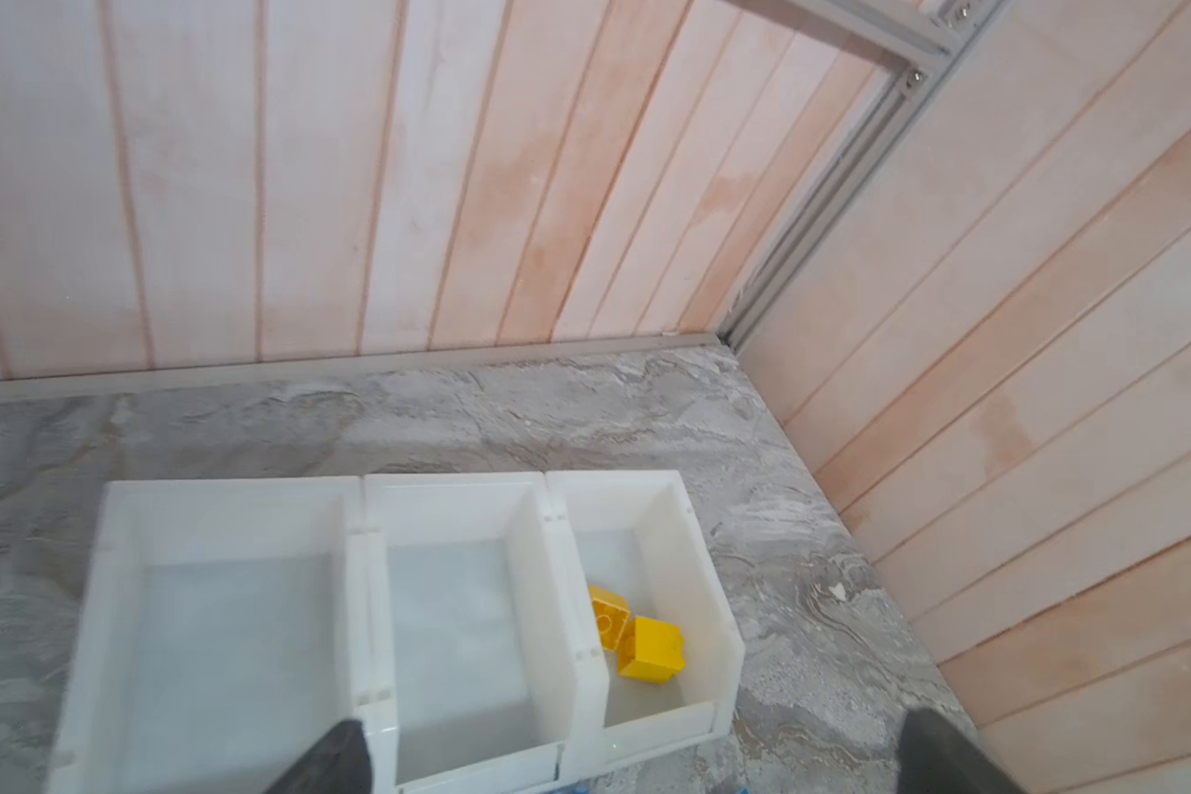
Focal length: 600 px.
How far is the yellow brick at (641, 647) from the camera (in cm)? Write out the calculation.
Actual size ≈ 4.8 cm
Edges: (619, 643), (682, 657)
Size in pixels = √((682 - 619)² + (657 - 643)²) = 65 px
Depth = focal length · actual size / size in pixels = 600 · 4.8 / 65 = 44.3 cm
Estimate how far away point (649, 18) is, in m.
0.452
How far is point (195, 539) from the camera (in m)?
0.352
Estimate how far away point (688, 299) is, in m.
0.747
